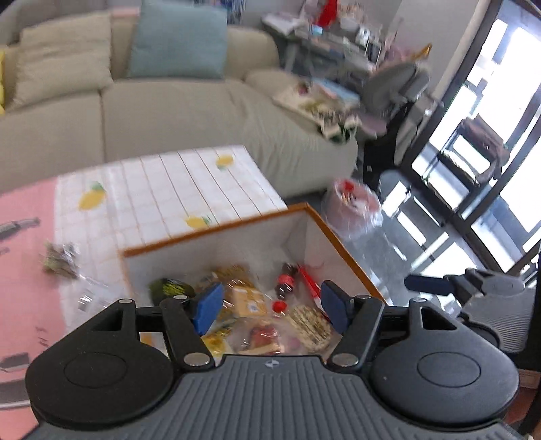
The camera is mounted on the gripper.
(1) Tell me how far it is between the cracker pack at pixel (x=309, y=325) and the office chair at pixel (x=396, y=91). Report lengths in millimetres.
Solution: 1214 mm
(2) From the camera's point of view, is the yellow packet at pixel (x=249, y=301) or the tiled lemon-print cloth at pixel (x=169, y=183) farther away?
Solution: the tiled lemon-print cloth
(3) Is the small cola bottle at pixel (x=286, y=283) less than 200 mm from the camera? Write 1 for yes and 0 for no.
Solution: 0
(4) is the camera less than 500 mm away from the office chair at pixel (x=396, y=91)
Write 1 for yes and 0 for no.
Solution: 0
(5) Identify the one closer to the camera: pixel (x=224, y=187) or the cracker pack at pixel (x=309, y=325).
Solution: the cracker pack at pixel (x=309, y=325)
